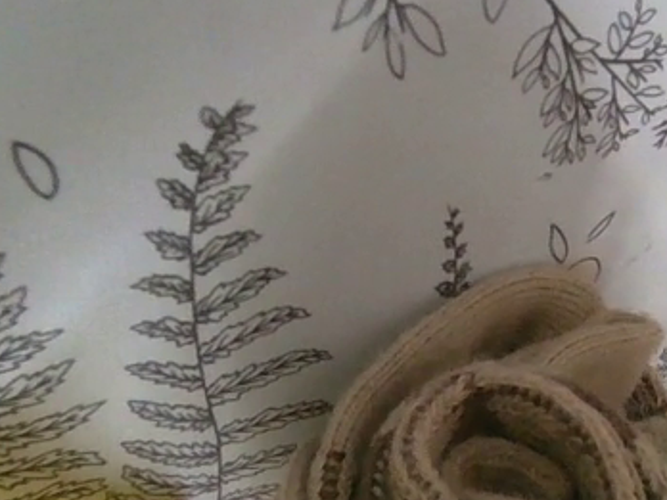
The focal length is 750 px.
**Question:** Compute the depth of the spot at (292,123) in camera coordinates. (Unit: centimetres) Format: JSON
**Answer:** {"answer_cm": 6.4}

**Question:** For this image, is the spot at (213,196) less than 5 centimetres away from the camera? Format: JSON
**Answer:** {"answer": false}

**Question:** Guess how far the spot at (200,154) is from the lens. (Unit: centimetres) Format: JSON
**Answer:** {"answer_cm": 6.3}

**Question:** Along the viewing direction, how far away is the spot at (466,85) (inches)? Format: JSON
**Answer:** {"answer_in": 2.7}

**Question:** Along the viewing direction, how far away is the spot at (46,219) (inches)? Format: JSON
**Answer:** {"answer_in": 2.4}

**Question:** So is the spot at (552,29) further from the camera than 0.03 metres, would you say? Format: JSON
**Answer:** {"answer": true}

